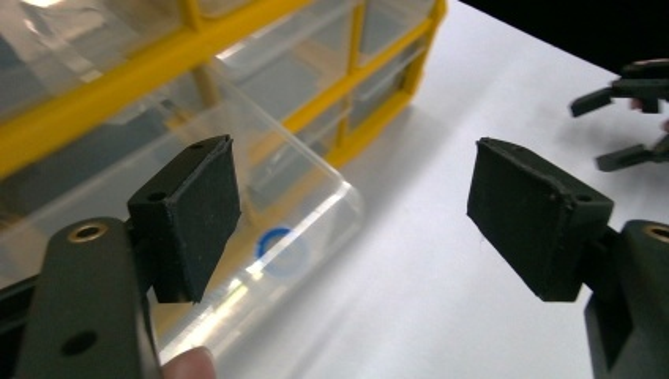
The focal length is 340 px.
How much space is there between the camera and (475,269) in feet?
1.07

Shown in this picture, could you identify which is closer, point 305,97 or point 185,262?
point 185,262

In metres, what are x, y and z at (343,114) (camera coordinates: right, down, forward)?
(0.007, -0.064, 0.293)

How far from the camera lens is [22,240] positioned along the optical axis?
0.14 meters

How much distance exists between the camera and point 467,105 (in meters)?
0.44

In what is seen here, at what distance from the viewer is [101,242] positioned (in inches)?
2.68

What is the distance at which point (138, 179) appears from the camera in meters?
0.17

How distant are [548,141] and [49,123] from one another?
476mm

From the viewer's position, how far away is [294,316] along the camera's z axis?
0.953 ft

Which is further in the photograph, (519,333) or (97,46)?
(519,333)

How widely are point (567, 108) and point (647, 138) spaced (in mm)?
102

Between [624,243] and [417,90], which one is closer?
[624,243]

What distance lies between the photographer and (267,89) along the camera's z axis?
21.1cm

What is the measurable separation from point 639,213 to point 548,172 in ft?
1.33

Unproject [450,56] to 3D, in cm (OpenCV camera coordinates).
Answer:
(16.8, -19.4, 49.5)

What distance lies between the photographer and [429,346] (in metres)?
0.28

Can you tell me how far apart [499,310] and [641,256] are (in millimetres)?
275

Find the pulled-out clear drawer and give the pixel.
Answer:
(261, 229)
